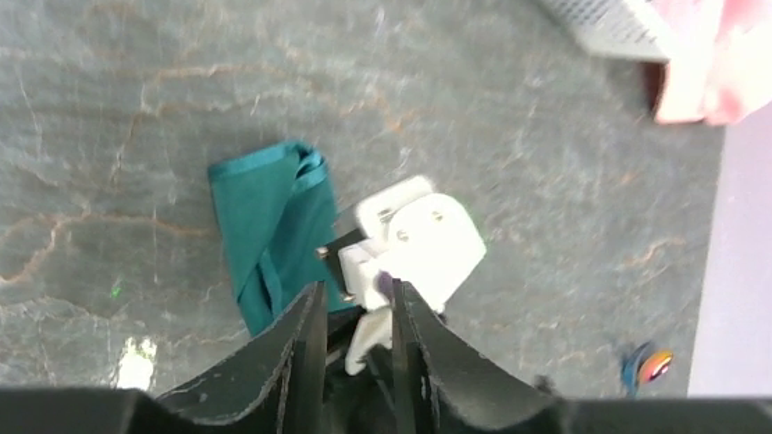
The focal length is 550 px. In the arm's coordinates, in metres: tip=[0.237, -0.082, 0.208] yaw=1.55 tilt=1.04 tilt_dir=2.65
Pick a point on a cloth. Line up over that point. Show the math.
Cloth: pixel (274, 194)
Where the gripper would land: (145, 260)
Error right in the picture: about 0.069 m
Error up in the picture: about 0.038 m
Picture right, in the arm's axes = (cos(yaw), sin(yaw)) = (cos(1.55), sin(1.55)) = (0.021, 1.000)
Picture up, in the arm's axes = (-sin(yaw), cos(yaw)) = (-1.000, 0.021)
Move = error right * picture right + error up * picture up = 0.069 * (0.021, 1.000) + 0.038 * (-1.000, 0.021) = (-0.037, 0.070) m
Target = tip + move = (0.237, -0.082) + (-0.037, 0.070) = (0.200, -0.012) m
Length of the move = sqrt((-0.037)^2 + 0.070^2) = 0.079 m
Lined up to begin with (within 0.02 m)? 0.079 >= 0.02, so no
